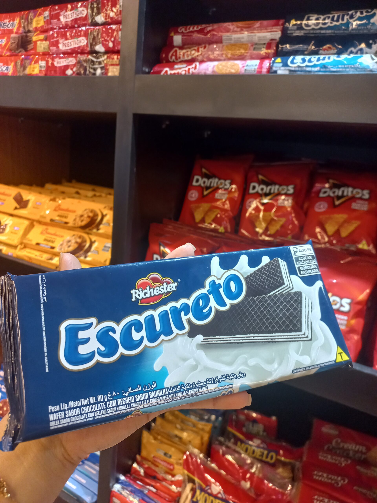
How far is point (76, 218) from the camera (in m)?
0.827
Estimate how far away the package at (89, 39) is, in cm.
62.5
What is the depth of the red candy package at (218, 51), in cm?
55.6
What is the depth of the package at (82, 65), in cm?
63.2
